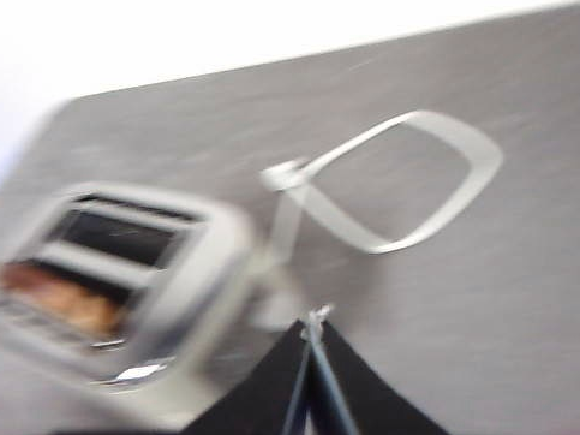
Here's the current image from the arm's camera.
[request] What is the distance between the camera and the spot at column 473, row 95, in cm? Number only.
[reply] 63.8
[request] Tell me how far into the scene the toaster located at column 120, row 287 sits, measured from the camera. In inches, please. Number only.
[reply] 15.9
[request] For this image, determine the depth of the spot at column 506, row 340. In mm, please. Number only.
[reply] 447
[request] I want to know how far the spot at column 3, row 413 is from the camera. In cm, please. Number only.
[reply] 62.7
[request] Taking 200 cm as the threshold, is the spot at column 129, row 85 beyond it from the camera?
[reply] Nope.
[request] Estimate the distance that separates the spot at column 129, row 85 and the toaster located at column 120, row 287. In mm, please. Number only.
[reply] 687
